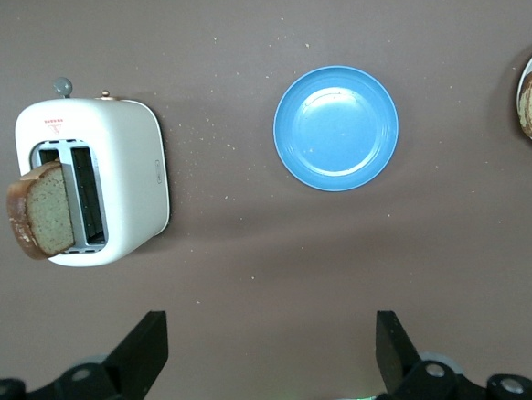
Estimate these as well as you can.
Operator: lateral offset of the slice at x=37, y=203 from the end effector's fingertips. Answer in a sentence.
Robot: The lateral shift required before the jaws line up with the slice at x=37, y=203 is 28.6 centimeters left.
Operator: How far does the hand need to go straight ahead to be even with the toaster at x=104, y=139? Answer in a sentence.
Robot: Along the gripper's pointing direction, the toaster at x=104, y=139 lies ahead of the fingertips by 28.8 centimeters.
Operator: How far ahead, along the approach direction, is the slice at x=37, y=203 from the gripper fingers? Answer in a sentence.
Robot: Counting only the direction the gripper points, the slice at x=37, y=203 is ahead of the jaw tips by 24.2 centimeters.
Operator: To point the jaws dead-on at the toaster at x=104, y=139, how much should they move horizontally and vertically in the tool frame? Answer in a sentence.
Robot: To center the toaster at x=104, y=139 on the tool axis, the gripper moves 23.0 centimeters left and 9.3 centimeters up.
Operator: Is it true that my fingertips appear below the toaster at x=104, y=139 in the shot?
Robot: Yes.
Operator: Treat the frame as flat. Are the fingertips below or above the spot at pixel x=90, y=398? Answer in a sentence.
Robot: In the frame, the fingertips are above the spot at pixel x=90, y=398.
